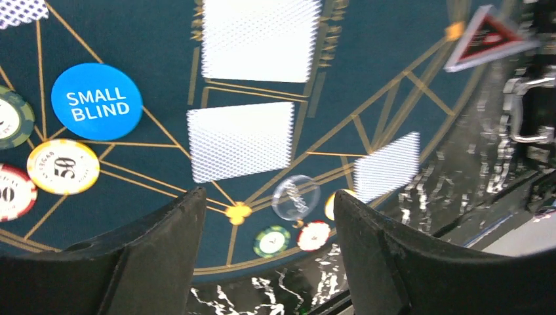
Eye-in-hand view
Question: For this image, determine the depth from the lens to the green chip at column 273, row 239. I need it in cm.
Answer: approximately 30.2 centimeters

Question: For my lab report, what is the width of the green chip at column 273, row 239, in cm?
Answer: approximately 4.2 centimeters

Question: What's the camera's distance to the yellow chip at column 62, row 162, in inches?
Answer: approximately 7.4 inches

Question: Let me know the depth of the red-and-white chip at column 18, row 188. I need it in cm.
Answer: approximately 18.4 centimeters

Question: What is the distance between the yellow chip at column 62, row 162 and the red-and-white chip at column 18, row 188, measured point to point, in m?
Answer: approximately 0.032 meters

